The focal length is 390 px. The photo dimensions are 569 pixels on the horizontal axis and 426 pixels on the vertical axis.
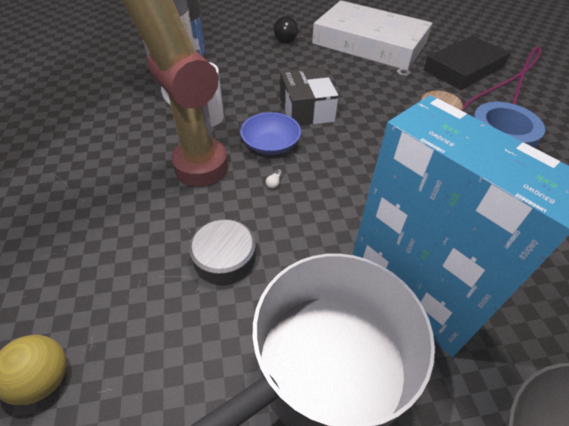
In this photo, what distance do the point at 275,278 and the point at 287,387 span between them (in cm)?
12.2

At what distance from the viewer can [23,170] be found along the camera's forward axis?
25.00 inches

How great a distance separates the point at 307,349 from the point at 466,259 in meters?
0.203

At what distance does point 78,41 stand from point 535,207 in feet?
3.267

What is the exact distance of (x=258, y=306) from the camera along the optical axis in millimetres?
385

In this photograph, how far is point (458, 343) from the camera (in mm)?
429

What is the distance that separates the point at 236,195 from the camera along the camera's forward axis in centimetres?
60.9

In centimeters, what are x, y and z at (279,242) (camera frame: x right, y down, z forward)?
(-0.6, 4.2, 55.3)

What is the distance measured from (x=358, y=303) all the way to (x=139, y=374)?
26.6cm

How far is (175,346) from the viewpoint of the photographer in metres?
0.454

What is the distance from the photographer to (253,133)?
27.29 inches

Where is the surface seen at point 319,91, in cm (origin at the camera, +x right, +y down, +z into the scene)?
(6.2, -21.7, 69.6)

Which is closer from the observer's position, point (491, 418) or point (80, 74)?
point (491, 418)

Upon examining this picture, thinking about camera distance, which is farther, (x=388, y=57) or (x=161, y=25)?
(x=388, y=57)

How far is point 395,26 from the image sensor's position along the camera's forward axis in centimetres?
88.9

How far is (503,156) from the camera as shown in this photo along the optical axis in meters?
0.316
